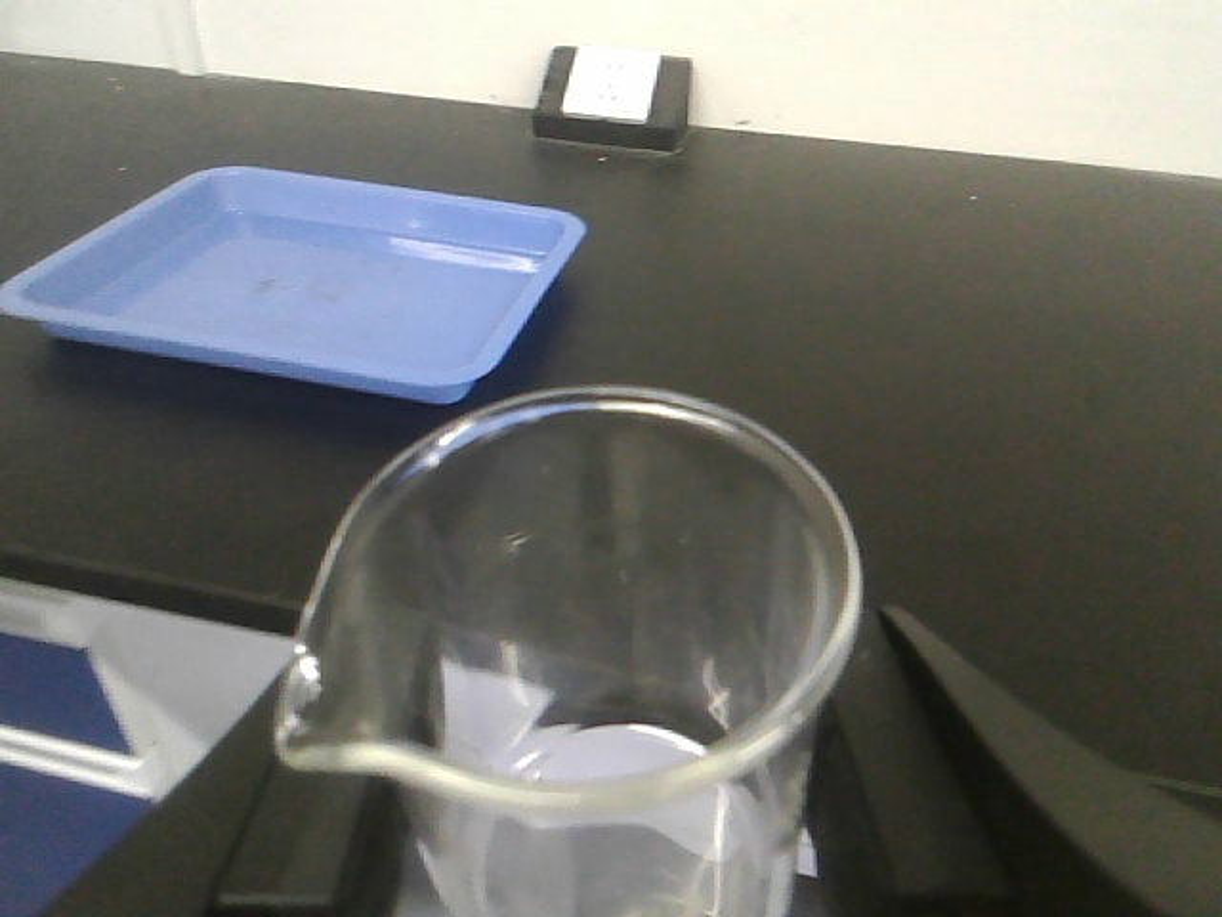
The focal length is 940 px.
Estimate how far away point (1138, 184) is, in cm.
90.9
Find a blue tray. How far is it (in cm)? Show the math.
Pixel: (375, 287)
Edges: (68, 246), (531, 310)
Size in pixels = sqrt((531 - 68)^2 + (310 - 246)^2) = 467 px
True size: about 33.0 cm
Depth = focal length * true size / size in pixels = 940 * 33.0 / 467 = 66.4 cm
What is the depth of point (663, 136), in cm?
94.3
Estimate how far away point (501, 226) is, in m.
0.739
